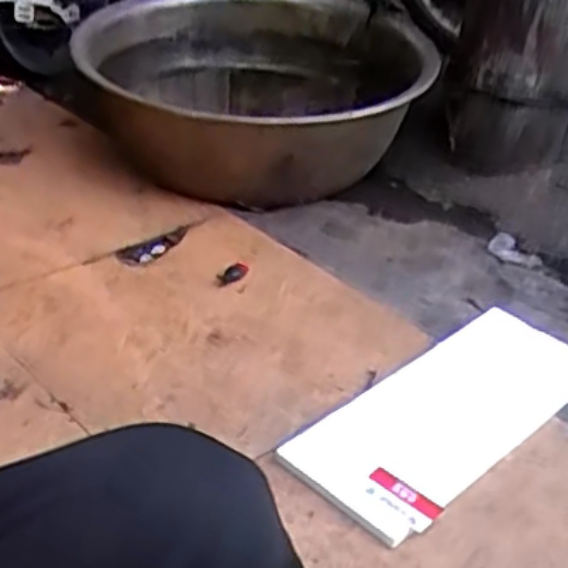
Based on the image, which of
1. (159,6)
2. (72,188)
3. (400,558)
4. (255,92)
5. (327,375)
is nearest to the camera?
(400,558)

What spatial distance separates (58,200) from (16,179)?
12.4 cm

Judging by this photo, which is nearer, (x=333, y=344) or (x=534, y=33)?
(x=333, y=344)

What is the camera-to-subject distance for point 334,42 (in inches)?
73.57

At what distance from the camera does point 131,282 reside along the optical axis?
129.7cm

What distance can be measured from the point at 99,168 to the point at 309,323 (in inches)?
27.02

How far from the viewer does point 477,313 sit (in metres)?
1.271

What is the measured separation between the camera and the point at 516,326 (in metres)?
1.223

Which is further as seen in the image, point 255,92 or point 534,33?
point 255,92

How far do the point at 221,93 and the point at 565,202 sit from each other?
748 mm

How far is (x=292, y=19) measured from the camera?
192.1 cm

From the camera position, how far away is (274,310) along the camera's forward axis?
127.6 centimetres

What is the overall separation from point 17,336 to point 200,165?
1.866 feet

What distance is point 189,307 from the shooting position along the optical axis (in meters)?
1.241

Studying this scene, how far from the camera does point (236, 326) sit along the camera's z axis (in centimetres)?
121.0

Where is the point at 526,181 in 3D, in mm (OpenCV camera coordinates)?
(474, -199, 1674)

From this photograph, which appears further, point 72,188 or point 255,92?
point 255,92

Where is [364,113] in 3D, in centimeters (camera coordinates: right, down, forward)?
(13.3, -28.2, 141.6)

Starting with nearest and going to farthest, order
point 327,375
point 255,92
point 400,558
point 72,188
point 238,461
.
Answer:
1. point 238,461
2. point 400,558
3. point 327,375
4. point 72,188
5. point 255,92

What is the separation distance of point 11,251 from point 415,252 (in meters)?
0.690

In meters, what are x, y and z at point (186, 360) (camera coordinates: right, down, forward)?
(-0.140, 0.110, 1.185)

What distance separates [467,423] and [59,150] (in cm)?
101.9

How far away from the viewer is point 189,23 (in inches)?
70.21
